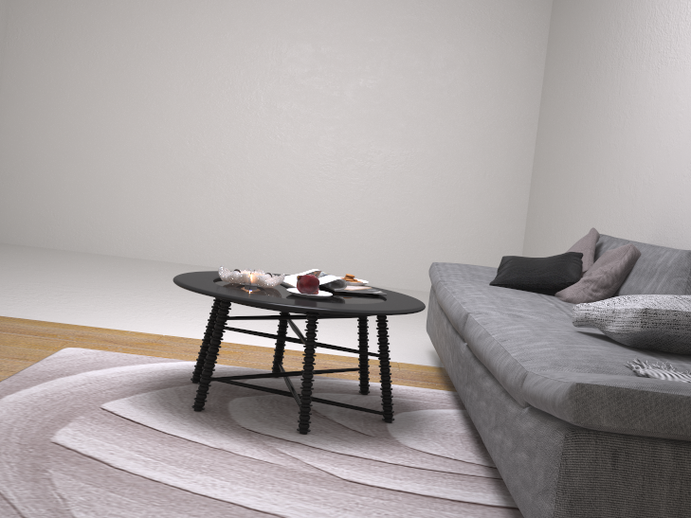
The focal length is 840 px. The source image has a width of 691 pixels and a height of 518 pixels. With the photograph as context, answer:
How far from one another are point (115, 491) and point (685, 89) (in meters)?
3.49

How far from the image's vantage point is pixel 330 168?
787 cm

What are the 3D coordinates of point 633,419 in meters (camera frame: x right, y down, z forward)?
(0.56, 0.31, 1.67)

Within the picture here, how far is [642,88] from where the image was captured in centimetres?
497

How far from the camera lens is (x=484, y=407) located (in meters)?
2.59

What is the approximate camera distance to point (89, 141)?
7.88 m

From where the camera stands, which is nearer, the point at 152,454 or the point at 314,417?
the point at 152,454

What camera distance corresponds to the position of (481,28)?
25.4ft

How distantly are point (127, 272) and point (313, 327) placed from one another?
4.31 m

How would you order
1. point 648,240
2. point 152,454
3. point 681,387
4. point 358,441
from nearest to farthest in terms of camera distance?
point 681,387
point 152,454
point 358,441
point 648,240

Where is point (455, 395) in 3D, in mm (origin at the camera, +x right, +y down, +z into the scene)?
(470, 582, 3629)

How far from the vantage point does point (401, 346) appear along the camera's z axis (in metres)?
4.82

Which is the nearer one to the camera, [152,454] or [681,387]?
[681,387]

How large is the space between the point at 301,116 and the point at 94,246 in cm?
233

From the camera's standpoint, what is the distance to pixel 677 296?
2526 millimetres

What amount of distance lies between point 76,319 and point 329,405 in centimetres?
189

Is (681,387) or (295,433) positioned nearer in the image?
(681,387)

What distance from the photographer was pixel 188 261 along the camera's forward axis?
796cm

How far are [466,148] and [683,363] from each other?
566 centimetres

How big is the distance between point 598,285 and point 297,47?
15.8ft

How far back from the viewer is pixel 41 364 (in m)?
3.33

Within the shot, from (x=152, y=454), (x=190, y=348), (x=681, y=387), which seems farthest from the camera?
(x=190, y=348)

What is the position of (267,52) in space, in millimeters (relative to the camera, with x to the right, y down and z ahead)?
(-731, -1941, 7799)
